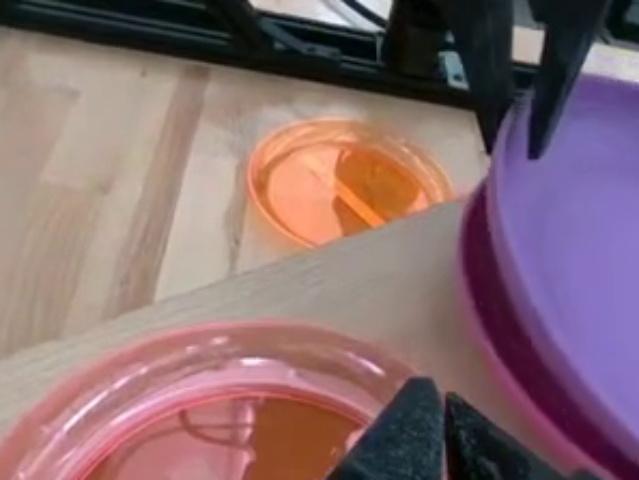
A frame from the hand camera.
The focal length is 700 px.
(1) Give the depth of the spot at pixel x=556, y=20 relative to the camera. Tell me briefly.
Solution: About 22.7 cm from the camera.
(2) Give the depth of the spot at pixel x=52, y=468 relative to the camera. Tell me briefly.
Solution: About 19.6 cm from the camera.
(3) Give the depth of the spot at pixel x=510, y=345 relative to the camera. Tell me briefly.
Solution: About 22.0 cm from the camera.
(4) Give the depth of the spot at pixel x=306, y=130 relative to the camera. Tell me briefly.
Solution: About 56.5 cm from the camera.
(5) Give the depth of the spot at pixel x=323, y=18 relative to the camera. Tell me briefly.
Solution: About 70.2 cm from the camera.
(6) Give the depth of the spot at pixel x=177, y=227 relative to the camera. Tell me briefly.
Solution: About 47.7 cm from the camera.
(7) At what distance from the camera does the spot at pixel x=222, y=134 appear? Tell me briefly.
Solution: 55.6 cm from the camera.
(8) I want to know how far the spot at pixel x=323, y=18 is from the spot at pixel x=306, y=130. Tell me briefly.
Solution: Roughly 19.0 cm.
